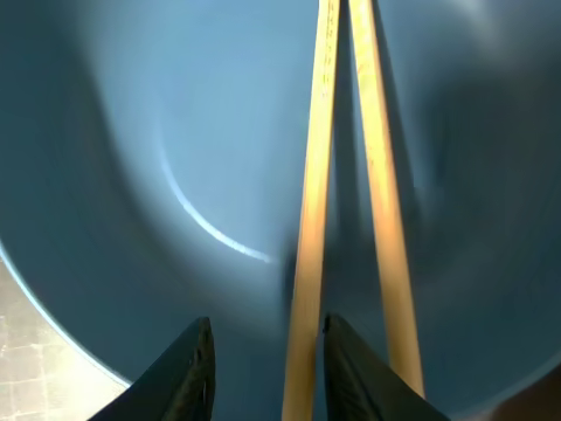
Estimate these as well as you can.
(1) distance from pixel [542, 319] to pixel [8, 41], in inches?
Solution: roughly 6.9 inches
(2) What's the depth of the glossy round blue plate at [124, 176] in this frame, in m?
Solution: Its depth is about 0.142 meters.
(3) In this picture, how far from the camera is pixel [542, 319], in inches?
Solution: About 4.3 inches from the camera.
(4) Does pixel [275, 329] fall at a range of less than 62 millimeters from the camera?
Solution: no
